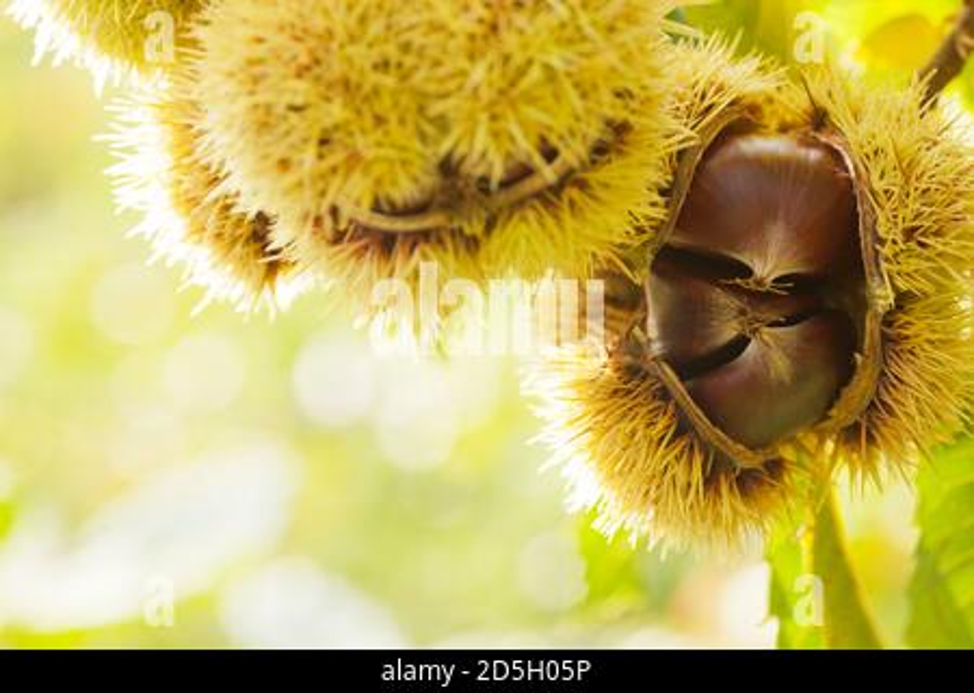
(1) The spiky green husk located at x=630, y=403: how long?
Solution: 75 mm
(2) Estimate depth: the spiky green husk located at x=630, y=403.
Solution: 318 mm
